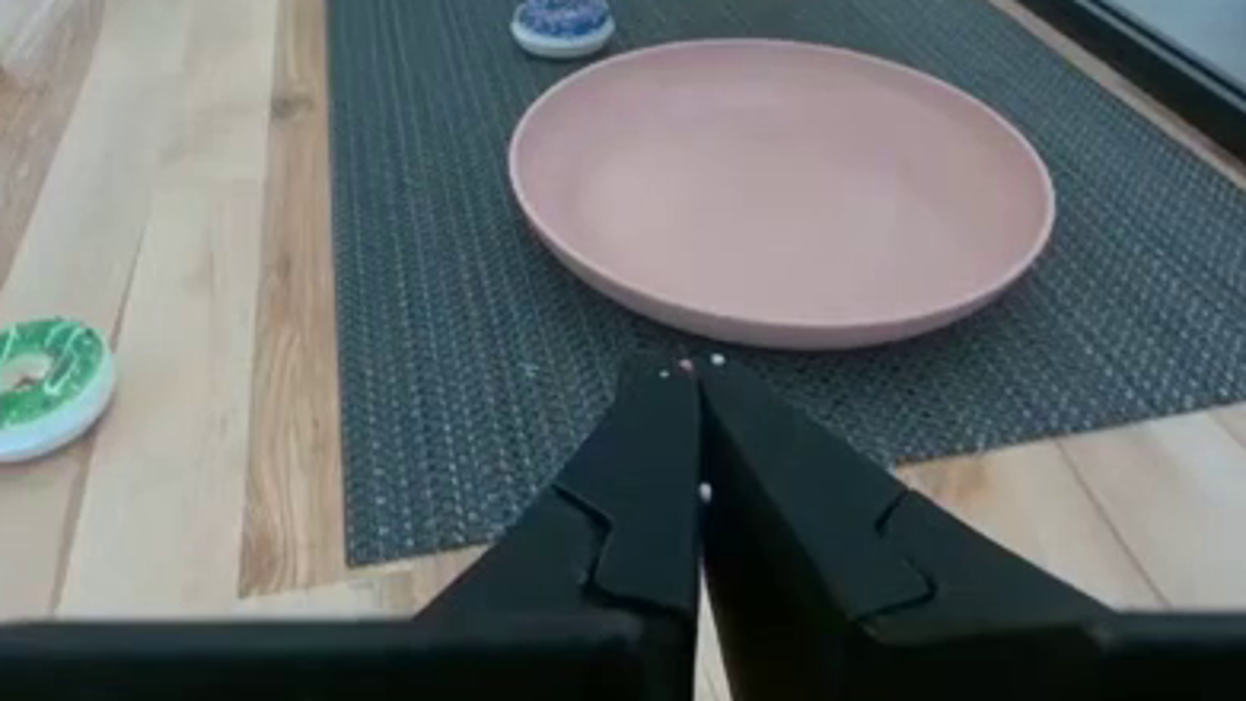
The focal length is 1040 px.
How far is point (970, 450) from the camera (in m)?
0.300
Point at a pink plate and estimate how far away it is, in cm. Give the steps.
Position in the image: (785, 192)
Edge pixels: (517, 195), (1053, 195)
Apparent size = 1053 - 517 = 536 px
Actual size: about 18.6 cm
Distance = focal length * actual size / apparent size = 1040 * 18.6 / 536 = 36.1 cm
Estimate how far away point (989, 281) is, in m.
0.333
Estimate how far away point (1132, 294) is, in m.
0.358
